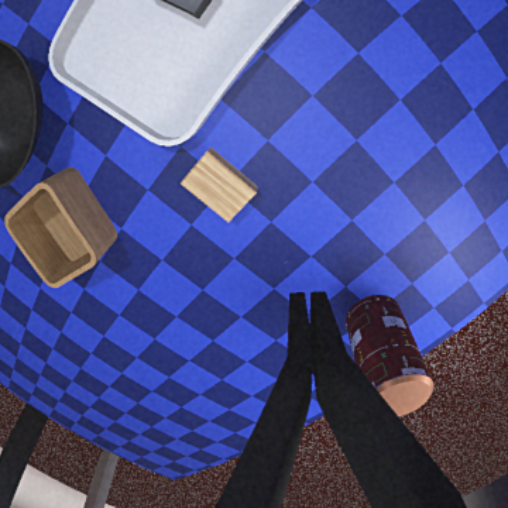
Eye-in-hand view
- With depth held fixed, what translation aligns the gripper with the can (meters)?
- 0.090 meters to the right and 0.132 meters down
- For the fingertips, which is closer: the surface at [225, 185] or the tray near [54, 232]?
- the surface at [225, 185]
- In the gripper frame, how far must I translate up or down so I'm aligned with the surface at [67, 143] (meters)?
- 0.046 meters up
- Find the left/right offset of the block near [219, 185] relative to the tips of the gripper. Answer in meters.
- 0.056 meters to the left
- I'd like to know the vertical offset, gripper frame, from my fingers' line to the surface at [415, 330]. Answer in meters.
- 0.192 meters down
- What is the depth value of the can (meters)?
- 0.269 meters
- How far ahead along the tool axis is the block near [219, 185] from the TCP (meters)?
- 0.172 meters
